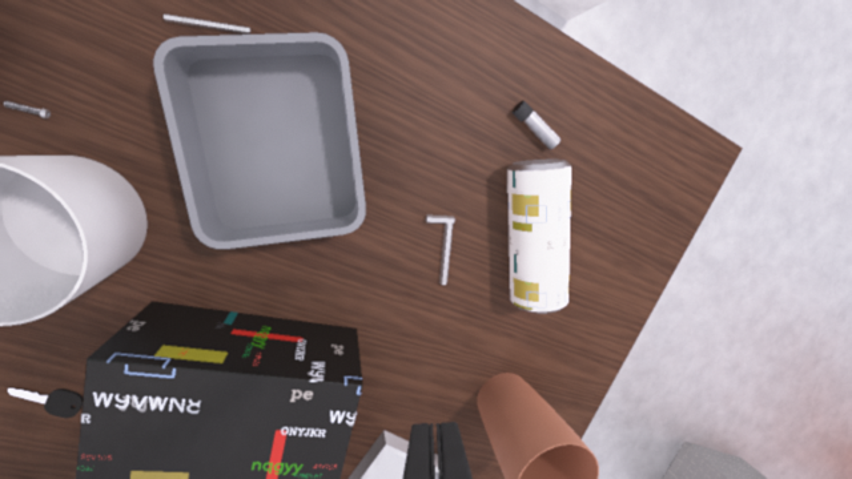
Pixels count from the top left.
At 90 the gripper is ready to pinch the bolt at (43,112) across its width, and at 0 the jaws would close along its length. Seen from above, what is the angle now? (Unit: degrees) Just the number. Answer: 18
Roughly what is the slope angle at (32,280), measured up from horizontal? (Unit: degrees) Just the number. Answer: 88
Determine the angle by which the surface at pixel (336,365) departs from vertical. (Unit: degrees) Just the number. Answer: 0
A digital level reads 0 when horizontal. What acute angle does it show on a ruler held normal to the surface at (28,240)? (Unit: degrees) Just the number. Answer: 90
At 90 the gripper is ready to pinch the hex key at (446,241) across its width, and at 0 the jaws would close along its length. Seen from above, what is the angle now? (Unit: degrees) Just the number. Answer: 83
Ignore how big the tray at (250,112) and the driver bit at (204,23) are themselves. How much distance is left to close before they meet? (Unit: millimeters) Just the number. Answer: 10
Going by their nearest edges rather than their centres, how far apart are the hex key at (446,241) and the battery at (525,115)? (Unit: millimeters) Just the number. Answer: 103
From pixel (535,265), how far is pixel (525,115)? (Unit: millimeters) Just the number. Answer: 131
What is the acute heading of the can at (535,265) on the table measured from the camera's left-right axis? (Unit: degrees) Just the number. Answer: 86
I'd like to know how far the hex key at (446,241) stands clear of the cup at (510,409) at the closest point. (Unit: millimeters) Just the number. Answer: 122
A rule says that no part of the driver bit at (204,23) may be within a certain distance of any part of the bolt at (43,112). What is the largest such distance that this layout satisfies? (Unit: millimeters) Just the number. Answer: 104
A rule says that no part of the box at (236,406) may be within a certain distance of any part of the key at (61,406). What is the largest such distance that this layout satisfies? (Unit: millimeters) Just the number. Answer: 42
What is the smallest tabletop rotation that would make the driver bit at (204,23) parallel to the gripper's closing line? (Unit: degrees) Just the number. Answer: 9
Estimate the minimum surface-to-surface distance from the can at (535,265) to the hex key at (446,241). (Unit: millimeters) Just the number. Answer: 49
